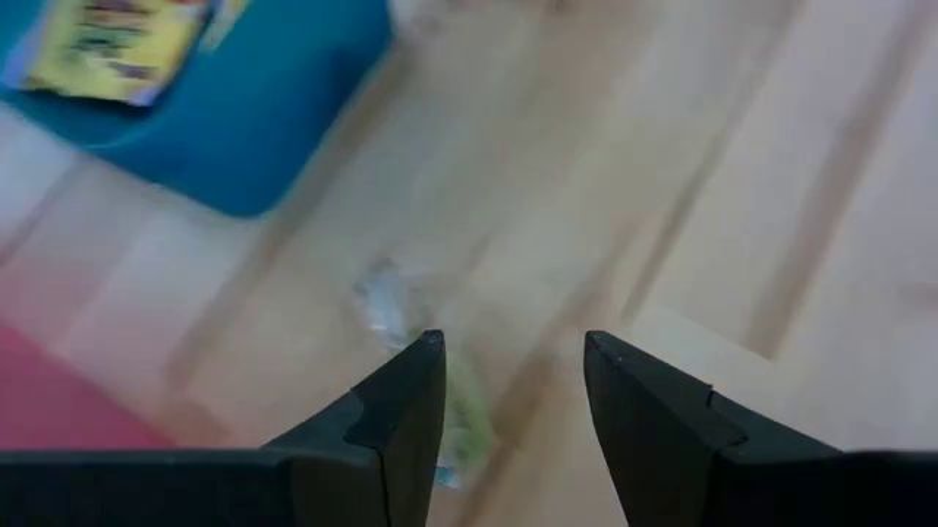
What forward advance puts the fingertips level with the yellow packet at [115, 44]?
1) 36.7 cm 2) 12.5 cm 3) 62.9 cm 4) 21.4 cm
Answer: 2)
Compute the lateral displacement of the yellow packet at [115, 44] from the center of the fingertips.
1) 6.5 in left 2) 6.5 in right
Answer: 1)
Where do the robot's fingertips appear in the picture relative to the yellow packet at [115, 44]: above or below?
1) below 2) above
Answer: 1)
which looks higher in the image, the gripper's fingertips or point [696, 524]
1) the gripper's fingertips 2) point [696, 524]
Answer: 1)
